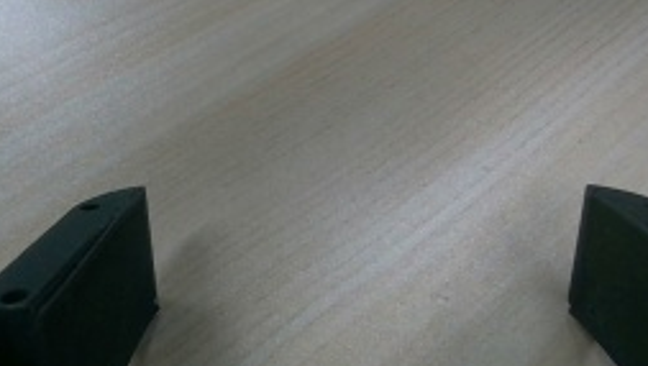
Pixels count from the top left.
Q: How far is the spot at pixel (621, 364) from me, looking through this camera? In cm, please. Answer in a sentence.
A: The z-distance from the camera to the spot at pixel (621, 364) is 8.2cm.
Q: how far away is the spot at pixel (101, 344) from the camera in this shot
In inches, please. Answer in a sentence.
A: Relative to the camera, the spot at pixel (101, 344) sits at a depth of 2.9in.
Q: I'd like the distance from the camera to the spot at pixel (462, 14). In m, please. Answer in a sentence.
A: Looking through the camera, the spot at pixel (462, 14) is about 0.142m away.
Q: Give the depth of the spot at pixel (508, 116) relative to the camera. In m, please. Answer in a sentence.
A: Along the camera's viewing axis, the spot at pixel (508, 116) is 0.127m out.
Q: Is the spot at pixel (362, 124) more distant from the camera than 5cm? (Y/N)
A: Y
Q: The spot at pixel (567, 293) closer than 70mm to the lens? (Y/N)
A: N
